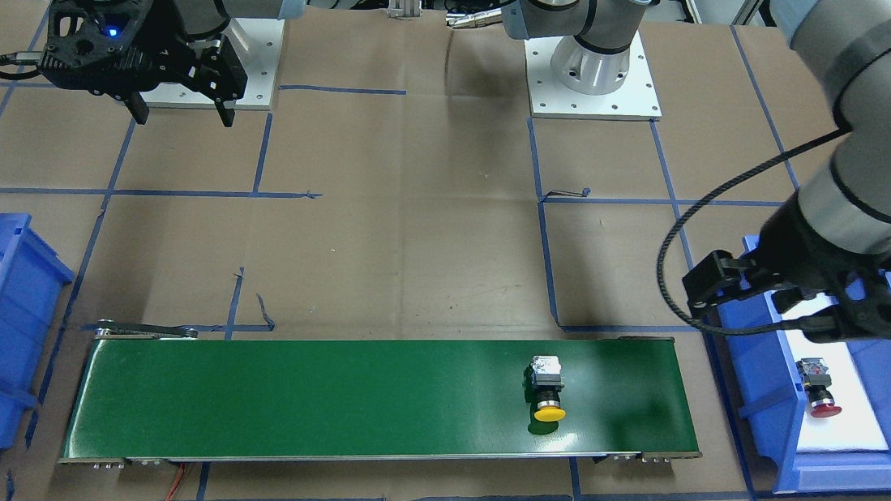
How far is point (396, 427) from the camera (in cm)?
71.7
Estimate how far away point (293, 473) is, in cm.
74.4
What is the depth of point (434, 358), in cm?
76.4
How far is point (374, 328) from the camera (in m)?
0.85
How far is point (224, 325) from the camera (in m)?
0.84
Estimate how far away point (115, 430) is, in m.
0.69
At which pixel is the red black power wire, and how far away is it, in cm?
(175, 488), 72.6 cm
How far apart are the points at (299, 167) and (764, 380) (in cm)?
79.6
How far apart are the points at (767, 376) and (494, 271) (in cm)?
40.7
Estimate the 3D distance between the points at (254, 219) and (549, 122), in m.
0.57
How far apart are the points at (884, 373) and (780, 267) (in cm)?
49.6
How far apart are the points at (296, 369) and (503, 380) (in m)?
0.28
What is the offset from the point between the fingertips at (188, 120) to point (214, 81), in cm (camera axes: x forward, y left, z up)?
-3.9, -4.4, 3.0
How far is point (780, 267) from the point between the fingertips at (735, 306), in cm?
12.7
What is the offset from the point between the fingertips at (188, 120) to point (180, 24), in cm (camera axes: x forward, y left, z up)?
-10.9, -4.2, 6.0
